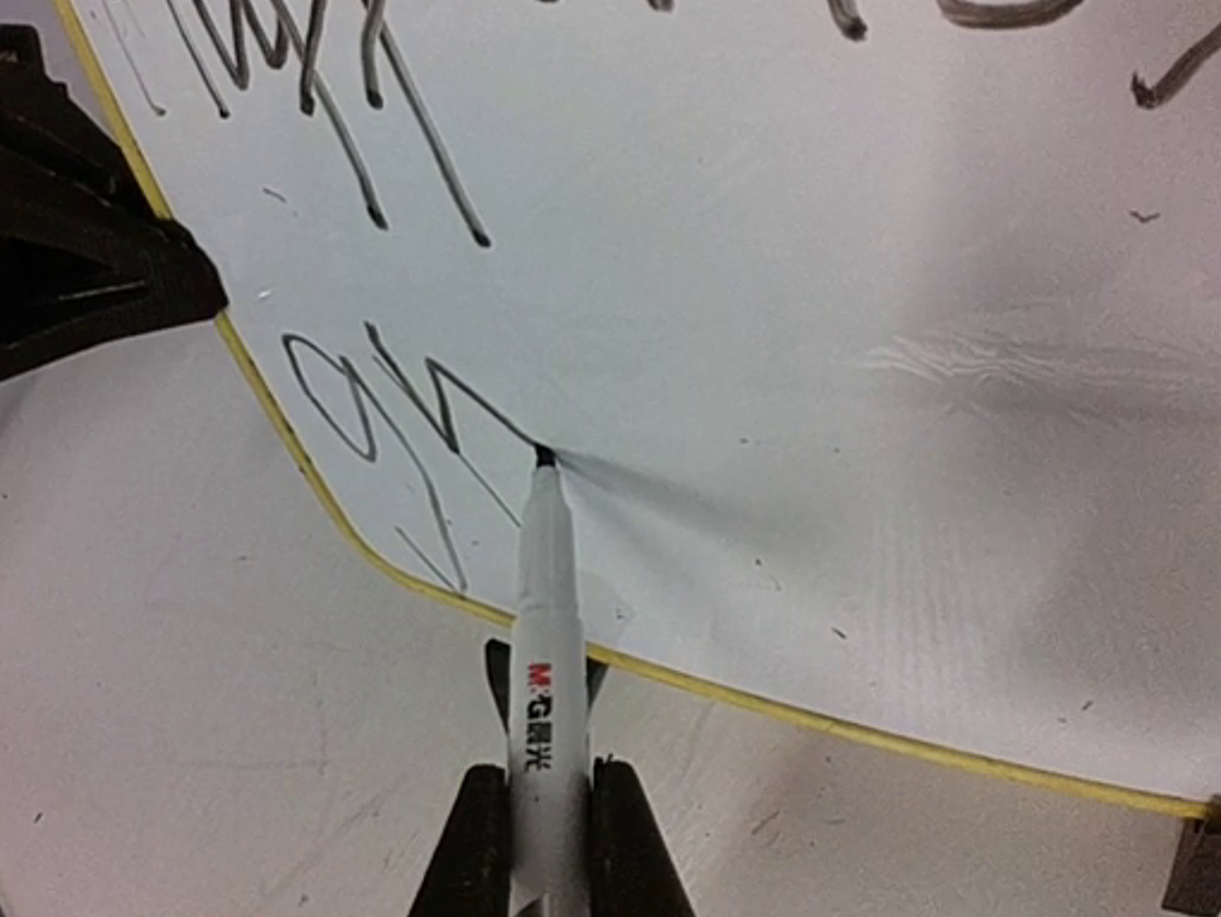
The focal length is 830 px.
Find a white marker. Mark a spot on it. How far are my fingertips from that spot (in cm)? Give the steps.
Where the fingertips would meet: pixel (572, 792), depth ≈ 9.4 cm
White marker: pixel (544, 614), depth ≈ 10.9 cm
Forward = object depth - fingertip depth = 10.9 - 9.4 = 1.5 cm
Right of the fingertips ≈ -0.4 cm
Down from the fingertips ≈ -1.9 cm
Straight-line distance = sqrt(forward^2 + right^2 + down^2) = sqrt(1.5^2 + (-0.4)^2 + (-1.9)^2) = 2.5 cm
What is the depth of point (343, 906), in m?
0.20
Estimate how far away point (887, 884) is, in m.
0.15
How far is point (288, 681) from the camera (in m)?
0.24
